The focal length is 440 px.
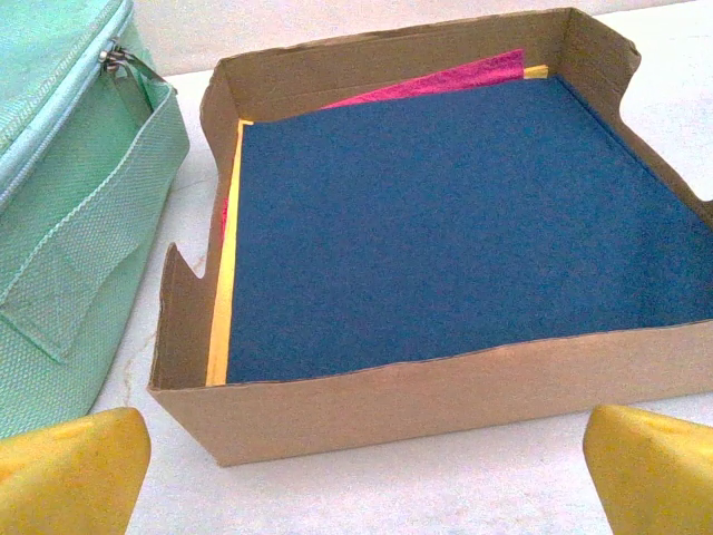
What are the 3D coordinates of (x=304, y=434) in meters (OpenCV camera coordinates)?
(-0.016, 0.052, 0.137)

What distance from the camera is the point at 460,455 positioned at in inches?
5.91

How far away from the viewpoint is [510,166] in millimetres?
224

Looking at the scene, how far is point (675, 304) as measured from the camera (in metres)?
0.16

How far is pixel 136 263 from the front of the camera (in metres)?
0.20

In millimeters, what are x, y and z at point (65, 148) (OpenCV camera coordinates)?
(-110, -45, 164)

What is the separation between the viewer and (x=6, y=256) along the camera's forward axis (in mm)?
134

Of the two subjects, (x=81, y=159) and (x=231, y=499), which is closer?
(x=231, y=499)

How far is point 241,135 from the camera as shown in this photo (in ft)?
0.86

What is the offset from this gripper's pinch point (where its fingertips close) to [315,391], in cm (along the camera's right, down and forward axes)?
(-1.2, -0.2, 2.1)

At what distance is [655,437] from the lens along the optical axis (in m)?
0.07

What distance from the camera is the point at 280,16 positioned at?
385 millimetres

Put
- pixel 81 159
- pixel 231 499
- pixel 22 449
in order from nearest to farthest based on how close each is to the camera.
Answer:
pixel 22 449
pixel 231 499
pixel 81 159

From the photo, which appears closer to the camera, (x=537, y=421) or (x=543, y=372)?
(x=543, y=372)

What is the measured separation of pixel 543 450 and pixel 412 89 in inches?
8.42

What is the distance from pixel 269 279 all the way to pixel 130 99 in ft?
0.37

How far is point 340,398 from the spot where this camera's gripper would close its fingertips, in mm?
27

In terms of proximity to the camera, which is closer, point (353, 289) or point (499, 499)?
point (499, 499)

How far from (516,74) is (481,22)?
39 mm

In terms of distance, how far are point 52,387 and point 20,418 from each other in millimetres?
13

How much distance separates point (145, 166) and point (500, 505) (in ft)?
0.64

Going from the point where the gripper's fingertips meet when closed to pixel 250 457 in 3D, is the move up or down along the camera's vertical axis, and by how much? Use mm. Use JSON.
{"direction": "down", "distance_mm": 30}

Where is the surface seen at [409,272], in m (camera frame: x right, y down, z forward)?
(0.022, 0.002, 0.188)

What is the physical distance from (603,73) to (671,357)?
17.5 cm

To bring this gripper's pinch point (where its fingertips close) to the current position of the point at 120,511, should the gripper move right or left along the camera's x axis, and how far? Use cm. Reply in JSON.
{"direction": "left", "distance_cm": 4.8}

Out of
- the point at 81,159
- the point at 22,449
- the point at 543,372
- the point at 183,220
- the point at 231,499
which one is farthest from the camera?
the point at 183,220

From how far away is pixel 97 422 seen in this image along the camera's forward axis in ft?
0.27
